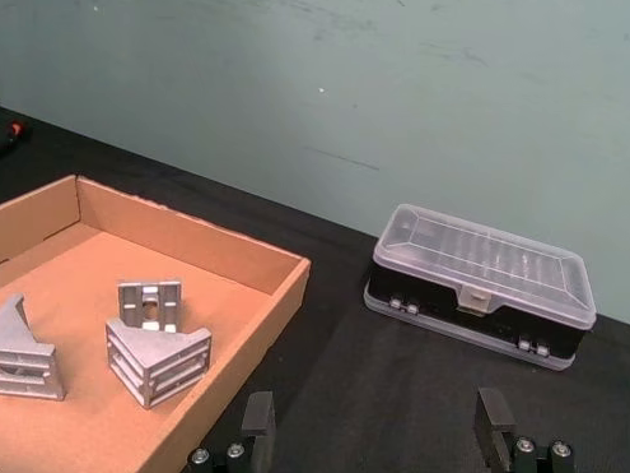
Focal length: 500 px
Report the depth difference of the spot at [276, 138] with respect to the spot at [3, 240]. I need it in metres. about 0.425 meters
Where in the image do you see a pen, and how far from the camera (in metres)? I can't spot any pen.
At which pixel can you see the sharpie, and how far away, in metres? This photo doesn't show any sharpie.
